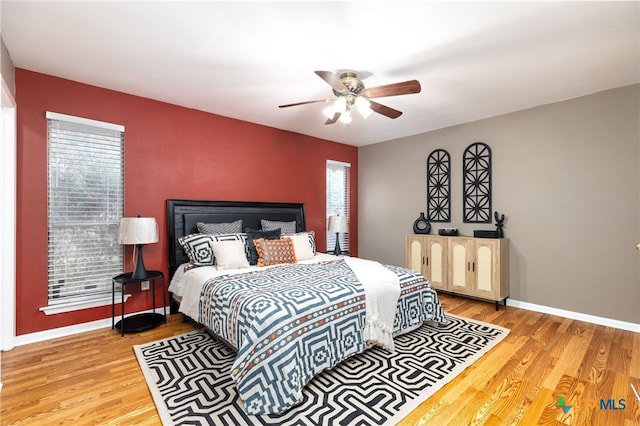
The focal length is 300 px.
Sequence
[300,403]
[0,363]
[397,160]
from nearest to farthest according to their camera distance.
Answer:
[300,403], [0,363], [397,160]

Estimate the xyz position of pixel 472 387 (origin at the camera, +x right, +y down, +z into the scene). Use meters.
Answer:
(1.09, 1.24, 2.11)

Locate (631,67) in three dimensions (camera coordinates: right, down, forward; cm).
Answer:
(289, -135, 275)

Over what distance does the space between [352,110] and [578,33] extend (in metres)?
2.29

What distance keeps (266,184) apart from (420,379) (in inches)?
130

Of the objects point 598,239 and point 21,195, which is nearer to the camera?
point 21,195

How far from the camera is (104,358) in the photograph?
2527mm

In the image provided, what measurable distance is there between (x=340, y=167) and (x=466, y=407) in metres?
4.43

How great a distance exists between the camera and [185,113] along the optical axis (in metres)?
3.78

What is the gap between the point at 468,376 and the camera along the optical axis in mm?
2252

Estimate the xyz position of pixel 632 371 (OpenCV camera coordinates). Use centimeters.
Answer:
(244, 124, 232)

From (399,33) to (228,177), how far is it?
2.84m

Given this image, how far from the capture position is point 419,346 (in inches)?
107

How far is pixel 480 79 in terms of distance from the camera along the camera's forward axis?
9.78 feet

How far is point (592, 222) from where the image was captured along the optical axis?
11.1ft

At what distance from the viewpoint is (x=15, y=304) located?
8.93 ft

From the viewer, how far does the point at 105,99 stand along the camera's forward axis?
3211 millimetres

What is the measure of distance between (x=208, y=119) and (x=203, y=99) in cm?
48

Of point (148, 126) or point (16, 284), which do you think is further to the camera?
point (148, 126)

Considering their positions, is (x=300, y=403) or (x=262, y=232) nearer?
(x=300, y=403)

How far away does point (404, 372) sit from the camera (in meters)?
2.29

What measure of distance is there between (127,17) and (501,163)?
439cm

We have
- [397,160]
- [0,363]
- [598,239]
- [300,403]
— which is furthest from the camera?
[397,160]
